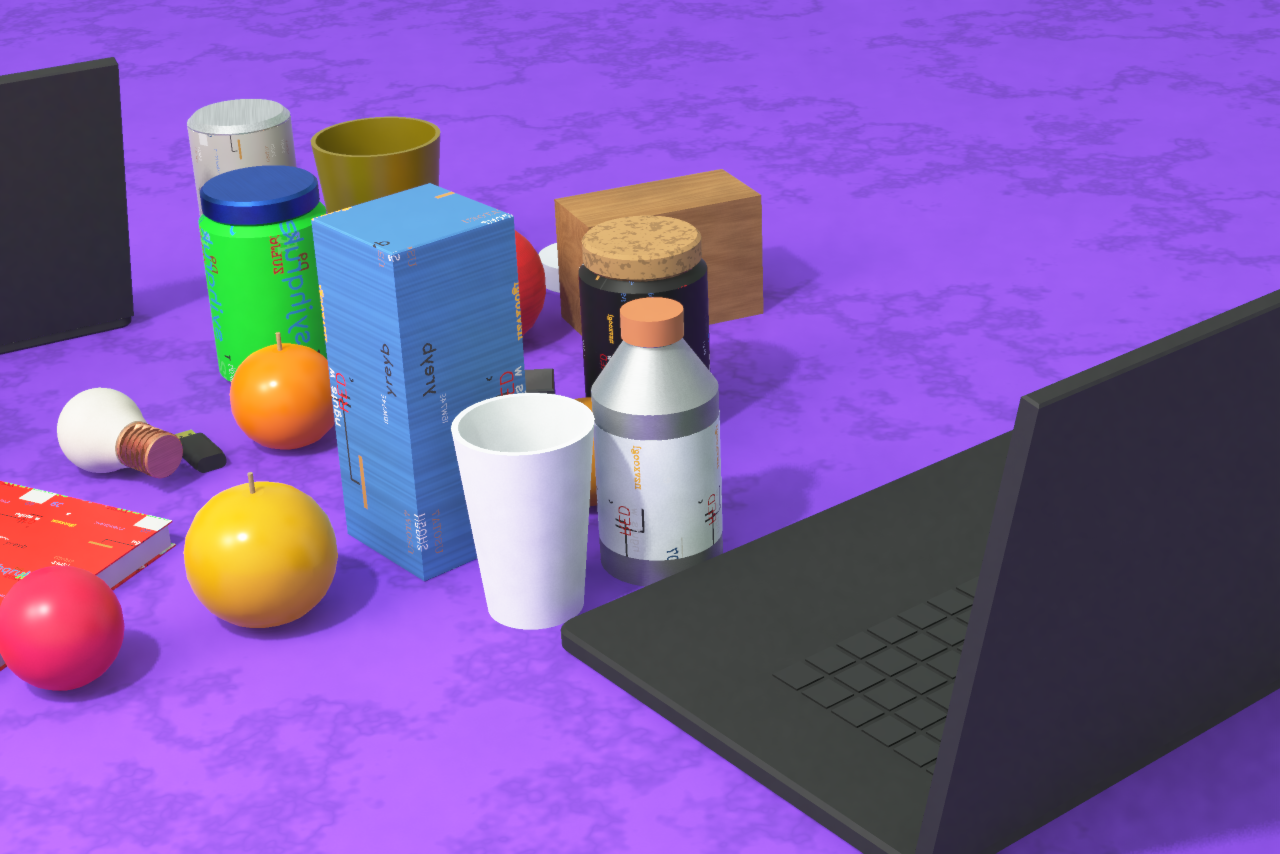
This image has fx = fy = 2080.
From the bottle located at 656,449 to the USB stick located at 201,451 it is thirty centimetres.
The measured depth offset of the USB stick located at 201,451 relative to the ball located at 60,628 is twenty-three centimetres.
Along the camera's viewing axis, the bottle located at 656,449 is ninety-eight centimetres out.
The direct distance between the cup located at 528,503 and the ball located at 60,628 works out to twenty-one centimetres.
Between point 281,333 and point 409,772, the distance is forty-one centimetres.
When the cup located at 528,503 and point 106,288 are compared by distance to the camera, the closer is the cup located at 528,503.
